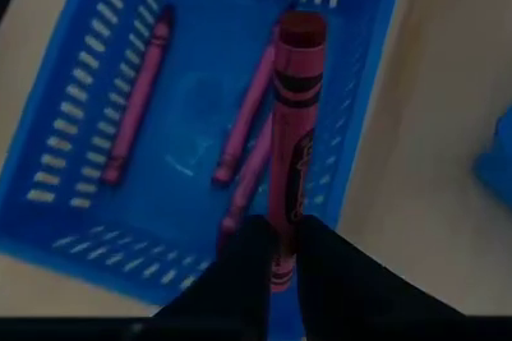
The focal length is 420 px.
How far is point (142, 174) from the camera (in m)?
0.19
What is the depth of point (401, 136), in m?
0.19
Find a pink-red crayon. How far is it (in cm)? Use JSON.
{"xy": [162, 30], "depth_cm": 19.7}
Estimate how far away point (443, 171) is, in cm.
18.3
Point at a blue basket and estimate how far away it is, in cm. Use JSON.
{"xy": [127, 236], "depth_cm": 17.9}
